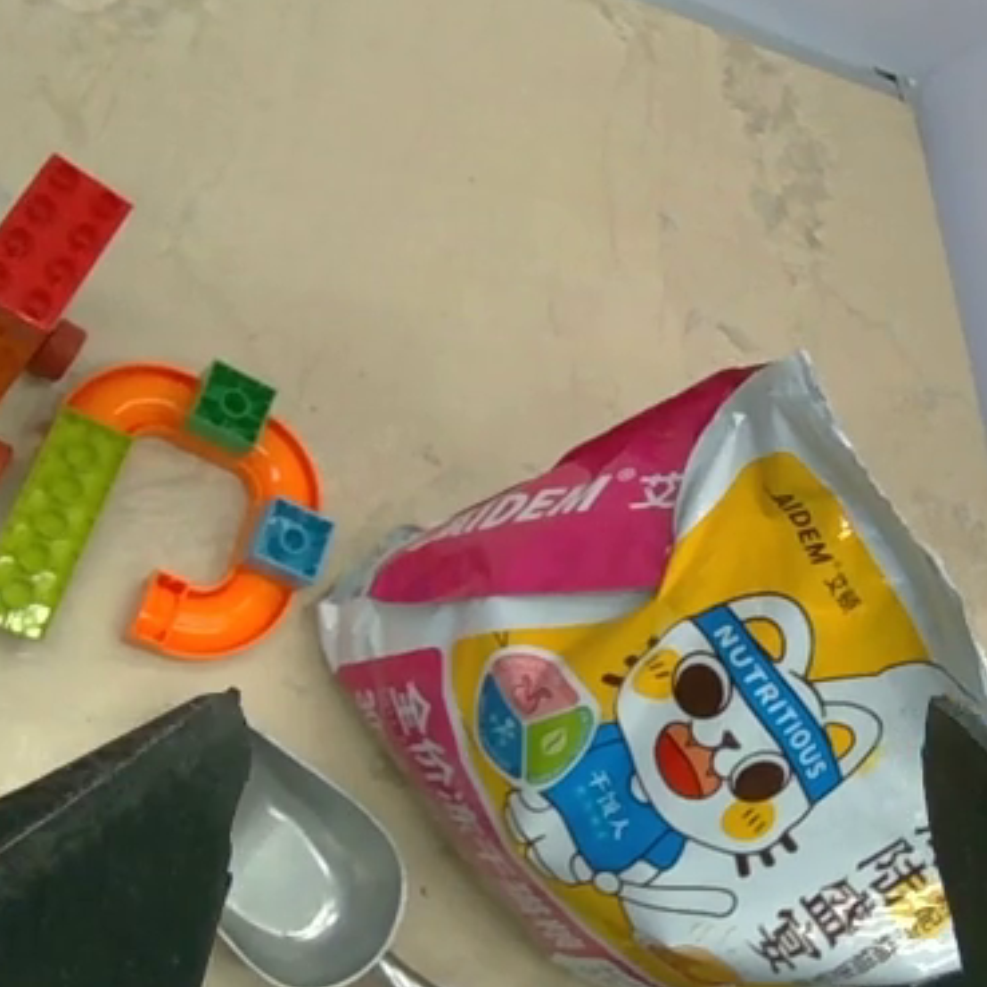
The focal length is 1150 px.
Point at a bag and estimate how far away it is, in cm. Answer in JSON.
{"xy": [648, 656], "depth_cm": 45.4}
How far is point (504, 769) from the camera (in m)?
0.47
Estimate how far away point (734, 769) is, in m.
0.46
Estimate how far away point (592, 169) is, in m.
0.76
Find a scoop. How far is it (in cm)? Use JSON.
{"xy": [316, 897], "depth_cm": 52.9}
